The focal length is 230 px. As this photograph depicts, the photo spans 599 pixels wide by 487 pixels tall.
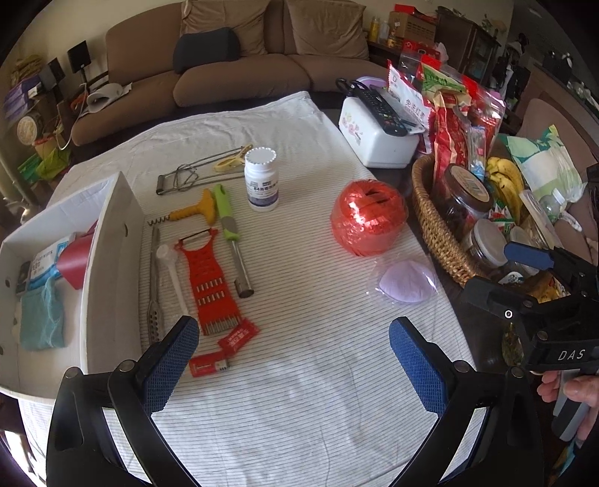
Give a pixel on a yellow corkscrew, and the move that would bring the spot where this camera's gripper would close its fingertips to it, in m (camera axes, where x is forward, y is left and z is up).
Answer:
(195, 209), offset (0.208, 0.157, 0.096)

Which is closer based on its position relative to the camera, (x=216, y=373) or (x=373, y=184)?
(x=216, y=373)

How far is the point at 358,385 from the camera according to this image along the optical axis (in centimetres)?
22.7

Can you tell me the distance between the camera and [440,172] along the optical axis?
347 mm

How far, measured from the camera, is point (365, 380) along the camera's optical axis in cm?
23.0

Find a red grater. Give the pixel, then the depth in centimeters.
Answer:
(210,279), 27.9 centimeters

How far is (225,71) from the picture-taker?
2.655 feet

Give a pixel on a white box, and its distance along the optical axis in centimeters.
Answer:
(109, 270), 20.0 centimeters

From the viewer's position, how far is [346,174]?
0.419m

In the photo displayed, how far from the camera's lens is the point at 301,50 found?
41.83 inches

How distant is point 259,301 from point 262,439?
0.563ft

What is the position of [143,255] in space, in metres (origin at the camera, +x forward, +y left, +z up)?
(0.298, 0.230, -0.011)

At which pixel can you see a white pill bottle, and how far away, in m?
[261, 179], 0.297 m

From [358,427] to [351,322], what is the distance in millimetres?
134

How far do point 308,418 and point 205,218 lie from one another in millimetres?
306

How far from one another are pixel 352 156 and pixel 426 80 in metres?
0.336

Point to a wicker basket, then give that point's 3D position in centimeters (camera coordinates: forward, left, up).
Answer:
(434, 224), at (26.8, -18.9, 3.2)

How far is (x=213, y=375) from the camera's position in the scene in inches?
8.84

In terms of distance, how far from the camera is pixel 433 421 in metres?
0.192

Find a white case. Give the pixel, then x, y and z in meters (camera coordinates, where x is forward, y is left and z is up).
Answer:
[378,142], at (0.370, -0.154, 0.193)

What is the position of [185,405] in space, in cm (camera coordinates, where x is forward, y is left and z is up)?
(19.9, 12.7, -18.2)

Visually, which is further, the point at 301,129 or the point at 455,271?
the point at 301,129

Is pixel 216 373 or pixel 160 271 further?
pixel 160 271
